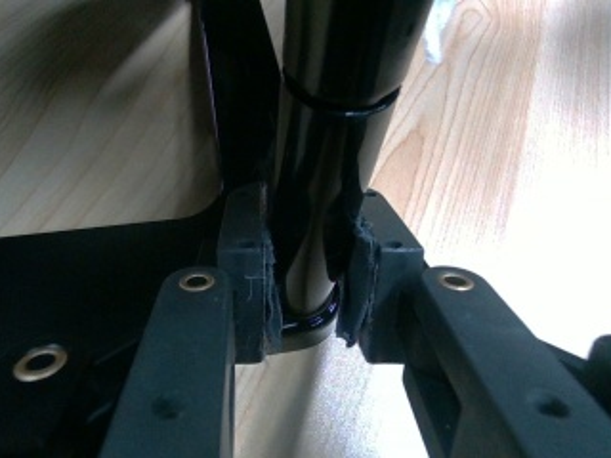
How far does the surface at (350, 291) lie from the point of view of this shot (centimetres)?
9.2
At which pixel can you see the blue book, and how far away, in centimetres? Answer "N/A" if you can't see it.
N/A
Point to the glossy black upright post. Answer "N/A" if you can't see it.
(329, 144)
